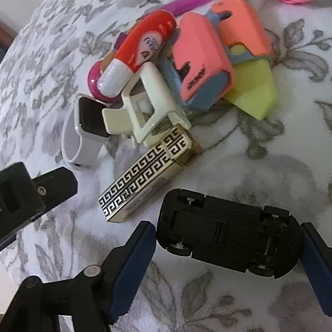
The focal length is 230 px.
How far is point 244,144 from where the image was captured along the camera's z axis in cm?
13.9

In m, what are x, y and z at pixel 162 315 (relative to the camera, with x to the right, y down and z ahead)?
(-0.008, 0.102, 0.139)

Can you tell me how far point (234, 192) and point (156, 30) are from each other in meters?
0.13

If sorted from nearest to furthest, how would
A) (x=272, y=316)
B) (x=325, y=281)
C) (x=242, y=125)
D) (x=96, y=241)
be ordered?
(x=325, y=281) < (x=272, y=316) < (x=242, y=125) < (x=96, y=241)

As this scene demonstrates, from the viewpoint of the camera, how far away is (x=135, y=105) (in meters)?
0.16

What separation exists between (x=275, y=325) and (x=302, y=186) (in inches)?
3.41

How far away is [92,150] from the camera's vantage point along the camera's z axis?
184mm

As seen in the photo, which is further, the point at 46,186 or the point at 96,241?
the point at 96,241

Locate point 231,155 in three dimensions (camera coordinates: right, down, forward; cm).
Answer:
(4.0, -0.7, 14.2)

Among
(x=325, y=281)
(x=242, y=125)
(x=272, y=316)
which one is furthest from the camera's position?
(x=242, y=125)

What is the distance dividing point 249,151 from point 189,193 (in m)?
0.05

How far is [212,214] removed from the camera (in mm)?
111

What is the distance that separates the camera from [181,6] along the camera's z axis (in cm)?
19.1

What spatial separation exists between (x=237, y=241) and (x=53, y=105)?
261 millimetres

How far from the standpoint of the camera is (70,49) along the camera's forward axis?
0.28 m

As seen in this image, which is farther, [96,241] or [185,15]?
[96,241]

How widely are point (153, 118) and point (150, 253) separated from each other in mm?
79

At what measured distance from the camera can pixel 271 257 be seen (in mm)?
94

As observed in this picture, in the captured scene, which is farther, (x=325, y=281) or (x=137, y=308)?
(x=137, y=308)

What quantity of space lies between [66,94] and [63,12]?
0.907 feet

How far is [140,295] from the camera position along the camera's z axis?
14.9 cm

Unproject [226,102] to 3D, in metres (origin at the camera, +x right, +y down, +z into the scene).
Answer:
(0.040, -0.044, 0.152)

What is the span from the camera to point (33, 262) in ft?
0.73
